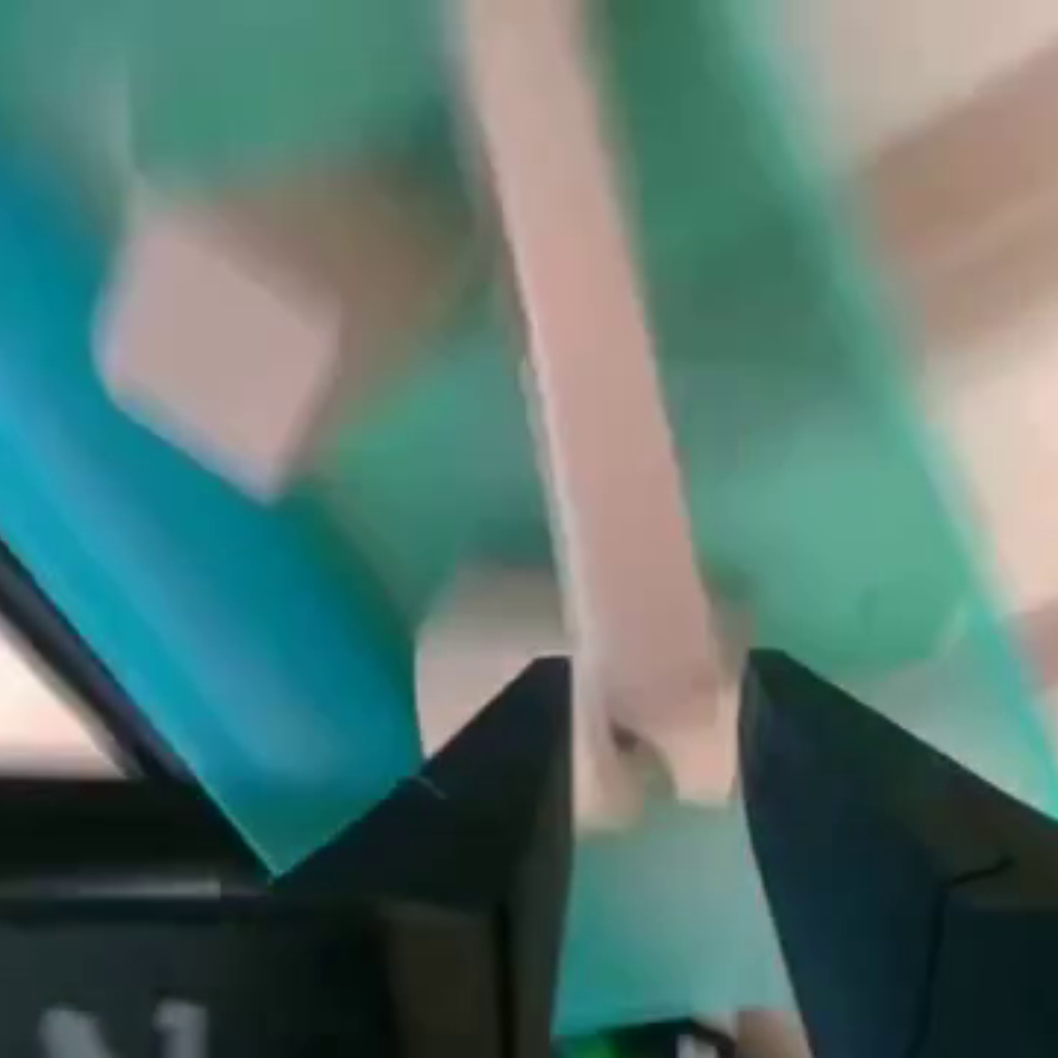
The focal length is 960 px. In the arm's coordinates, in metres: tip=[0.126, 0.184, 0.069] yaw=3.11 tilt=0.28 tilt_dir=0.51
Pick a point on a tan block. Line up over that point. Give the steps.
Tan block: pixel (595, 501)
Where the gripper would land: (719, 432)
Error right in the image ~ -0.010 m
Error up in the image ~ 0.019 m, ignoring height (the point only appears below the landing spot because of the viewpoint)
Image right, in the arm's axes = (cos(yaw), sin(yaw)) = (cos(3.11), sin(3.11)) = (-1.000, 0.032)
Image up, in the arm's axes = (-sin(yaw), cos(yaw)) = (-0.032, -1.000)
Move = error right * image right + error up * image up = -0.010 * (-1.000, 0.032) + 0.019 * (-0.032, -1.000) = (0.009, -0.019) m
Target = tip + move = (0.126, 0.184) + (0.009, -0.019) = (0.135, 0.165) m
Length of the move = sqrt(0.009**2 + (-0.019)**2) = 0.021 m
Lined up already (within 0.02 m)? 0.021 >= 0.02, so no
